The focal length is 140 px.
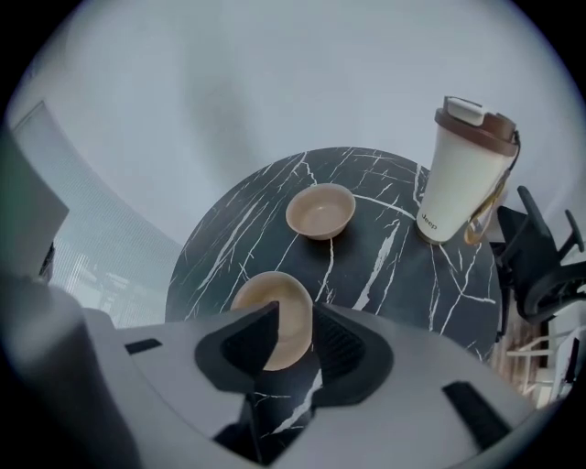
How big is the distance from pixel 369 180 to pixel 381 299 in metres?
0.258

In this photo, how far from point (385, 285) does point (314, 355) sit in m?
0.138

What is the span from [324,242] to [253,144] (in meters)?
0.504

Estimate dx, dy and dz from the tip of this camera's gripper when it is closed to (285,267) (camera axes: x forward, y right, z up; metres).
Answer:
(0.138, -0.010, -0.005)

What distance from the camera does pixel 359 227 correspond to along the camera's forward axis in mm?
236

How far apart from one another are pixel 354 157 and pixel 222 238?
0.453 metres

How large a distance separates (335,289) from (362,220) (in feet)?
0.440

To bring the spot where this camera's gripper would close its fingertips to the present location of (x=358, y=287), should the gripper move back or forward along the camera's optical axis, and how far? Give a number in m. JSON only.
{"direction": "forward", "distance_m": 0.076}

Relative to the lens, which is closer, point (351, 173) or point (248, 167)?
point (351, 173)

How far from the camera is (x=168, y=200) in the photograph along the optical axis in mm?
860

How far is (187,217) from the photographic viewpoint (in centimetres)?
98.5

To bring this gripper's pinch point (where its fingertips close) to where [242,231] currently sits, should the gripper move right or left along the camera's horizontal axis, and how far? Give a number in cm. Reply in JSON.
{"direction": "left", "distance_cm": 13.0}

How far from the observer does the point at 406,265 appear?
0.559ft

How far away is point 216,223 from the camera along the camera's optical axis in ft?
1.379

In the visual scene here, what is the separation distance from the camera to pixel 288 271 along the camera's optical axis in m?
0.237

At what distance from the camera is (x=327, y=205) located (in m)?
0.262

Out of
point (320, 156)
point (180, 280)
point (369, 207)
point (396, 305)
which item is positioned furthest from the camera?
point (320, 156)

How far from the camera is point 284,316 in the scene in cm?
18.7

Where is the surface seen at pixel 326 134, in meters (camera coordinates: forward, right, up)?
(0.409, 0.109, 0.346)

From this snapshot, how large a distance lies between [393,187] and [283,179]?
310 millimetres

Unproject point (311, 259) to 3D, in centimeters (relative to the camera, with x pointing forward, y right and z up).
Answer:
(23.4, 2.9, -4.3)

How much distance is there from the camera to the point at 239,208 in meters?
0.417

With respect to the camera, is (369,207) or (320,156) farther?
(320,156)

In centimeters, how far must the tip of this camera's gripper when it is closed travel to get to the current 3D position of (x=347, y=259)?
14.0

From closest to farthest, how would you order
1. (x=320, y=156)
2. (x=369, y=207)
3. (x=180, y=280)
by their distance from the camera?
(x=369, y=207), (x=180, y=280), (x=320, y=156)

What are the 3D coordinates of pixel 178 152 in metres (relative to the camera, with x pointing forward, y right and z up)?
(0.544, -0.624, 0.440)
